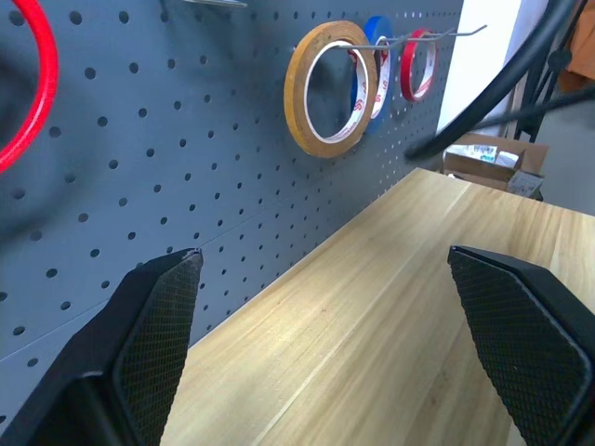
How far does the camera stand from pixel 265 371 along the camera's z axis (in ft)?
0.976

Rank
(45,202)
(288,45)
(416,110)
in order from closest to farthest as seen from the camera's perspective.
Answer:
(45,202), (288,45), (416,110)

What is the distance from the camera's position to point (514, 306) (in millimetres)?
75

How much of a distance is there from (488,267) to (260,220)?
0.878 ft

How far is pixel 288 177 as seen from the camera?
35.3 centimetres

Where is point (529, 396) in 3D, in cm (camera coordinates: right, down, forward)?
(4.5, 3.3, 7.1)

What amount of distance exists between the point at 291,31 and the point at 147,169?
0.159m

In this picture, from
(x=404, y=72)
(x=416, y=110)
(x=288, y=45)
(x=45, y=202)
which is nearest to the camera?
(x=45, y=202)

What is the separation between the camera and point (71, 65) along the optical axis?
0.577ft

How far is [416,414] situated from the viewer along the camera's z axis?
0.896 feet

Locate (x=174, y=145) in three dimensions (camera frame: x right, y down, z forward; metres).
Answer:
(-0.080, -0.053, 0.239)

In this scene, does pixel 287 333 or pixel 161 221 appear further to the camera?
pixel 287 333

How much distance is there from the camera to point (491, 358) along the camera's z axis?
0.084 meters

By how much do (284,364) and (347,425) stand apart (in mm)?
68

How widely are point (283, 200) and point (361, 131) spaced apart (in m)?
0.097

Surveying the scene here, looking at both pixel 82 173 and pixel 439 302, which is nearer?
pixel 82 173

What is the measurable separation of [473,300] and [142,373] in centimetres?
7.8

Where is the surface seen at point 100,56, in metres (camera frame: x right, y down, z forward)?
(-0.100, -0.087, 0.185)

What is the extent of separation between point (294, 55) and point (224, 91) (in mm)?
54

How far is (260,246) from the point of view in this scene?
357mm

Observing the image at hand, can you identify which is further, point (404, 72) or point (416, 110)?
point (416, 110)

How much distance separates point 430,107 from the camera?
64.1cm

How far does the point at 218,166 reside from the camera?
0.907ft
